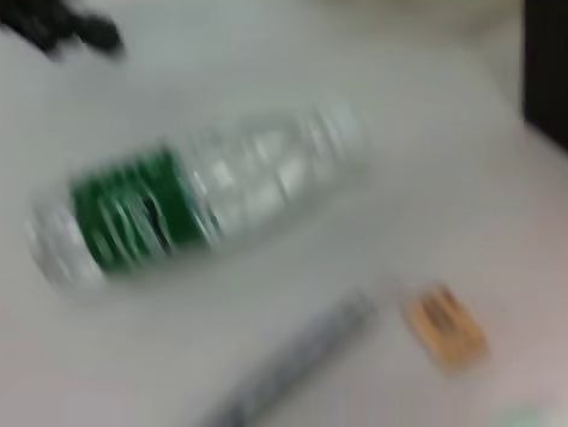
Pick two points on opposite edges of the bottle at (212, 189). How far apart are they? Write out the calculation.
Physical size ≈ 18.9 cm
Edge pixels: (30, 246), (363, 143)
Size in pixels = √((363 - 30)² + (246 - 143)²) = 349 px
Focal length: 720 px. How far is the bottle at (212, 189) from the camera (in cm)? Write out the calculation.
Depth = focal length × physical size / size in pixels = 720 × 18.9 / 349 = 39.0 cm
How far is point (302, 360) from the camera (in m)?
0.328
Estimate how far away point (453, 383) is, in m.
0.312
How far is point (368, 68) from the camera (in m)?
0.451
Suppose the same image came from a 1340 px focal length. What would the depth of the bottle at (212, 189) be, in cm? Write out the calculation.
Depth = focal length × physical size / size in pixels = 1340 × 18.9 / 349 = 72.6 cm
